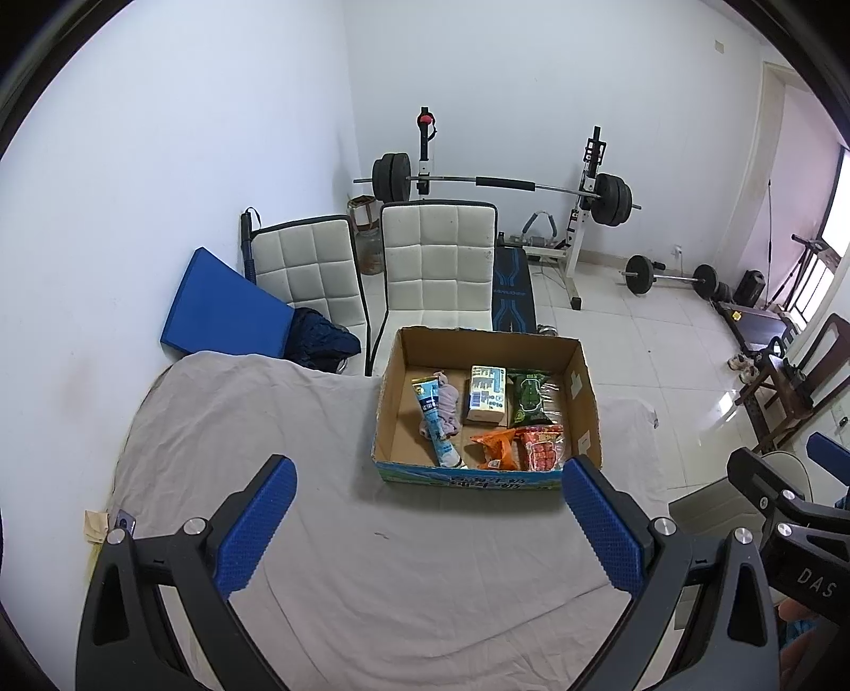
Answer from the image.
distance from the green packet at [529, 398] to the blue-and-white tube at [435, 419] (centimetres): 16
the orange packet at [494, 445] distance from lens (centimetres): 48
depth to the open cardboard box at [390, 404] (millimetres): 514
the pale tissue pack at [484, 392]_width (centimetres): 6
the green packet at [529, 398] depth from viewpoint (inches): 21
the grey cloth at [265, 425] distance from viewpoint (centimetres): 54
